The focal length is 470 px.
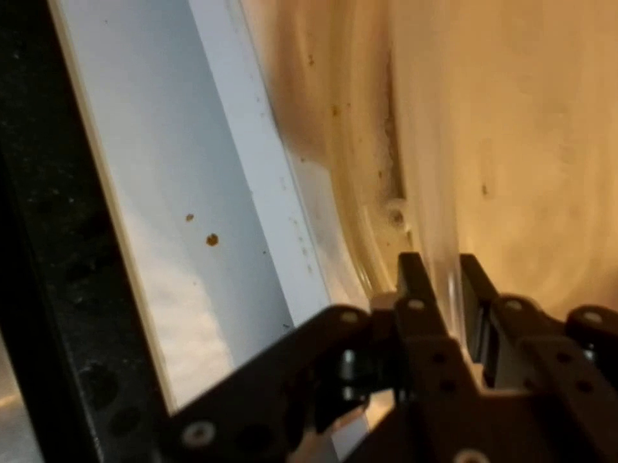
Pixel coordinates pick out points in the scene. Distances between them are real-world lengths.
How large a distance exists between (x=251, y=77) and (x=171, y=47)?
0.06 m

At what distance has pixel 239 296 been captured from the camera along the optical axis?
24.0cm

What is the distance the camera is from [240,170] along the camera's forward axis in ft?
0.77

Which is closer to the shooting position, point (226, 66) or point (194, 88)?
point (226, 66)

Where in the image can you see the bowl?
[430, 161]

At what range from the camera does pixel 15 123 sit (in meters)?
0.25

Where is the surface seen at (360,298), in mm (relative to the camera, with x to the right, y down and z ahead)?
(22, 28, 196)

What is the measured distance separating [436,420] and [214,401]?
0.139ft

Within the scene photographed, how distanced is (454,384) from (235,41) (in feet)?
0.47

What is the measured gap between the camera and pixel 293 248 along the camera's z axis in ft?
0.66

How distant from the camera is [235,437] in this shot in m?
0.09

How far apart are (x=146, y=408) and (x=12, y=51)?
20.4cm

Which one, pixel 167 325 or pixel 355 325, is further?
pixel 167 325

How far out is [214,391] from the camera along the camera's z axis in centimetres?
9.5

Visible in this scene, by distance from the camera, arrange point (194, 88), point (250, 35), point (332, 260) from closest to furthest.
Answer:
point (250, 35) → point (332, 260) → point (194, 88)

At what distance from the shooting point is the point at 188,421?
88 mm

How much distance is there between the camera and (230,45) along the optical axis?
0.18 metres

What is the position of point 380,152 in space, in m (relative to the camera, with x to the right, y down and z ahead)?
(0.029, -0.032, 0.191)
